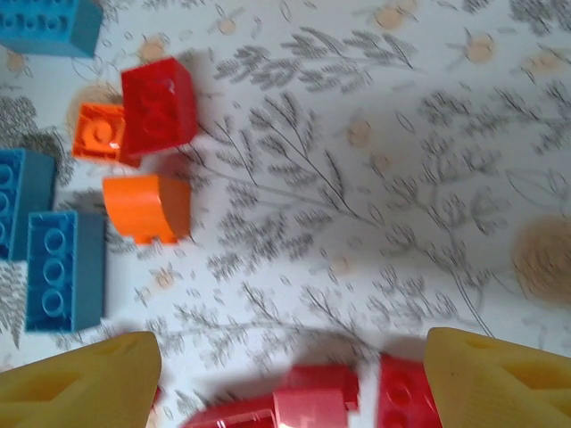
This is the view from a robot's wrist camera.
Q: The orange brick — how wide is it in reality, in centimetres? Answer in a sentence.
A: The width of the orange brick is 4.1cm.
Q: depth from camera for the orange brick
(in centimetres) Answer in a sentence.
A: The orange brick is at a depth of 16.6cm.
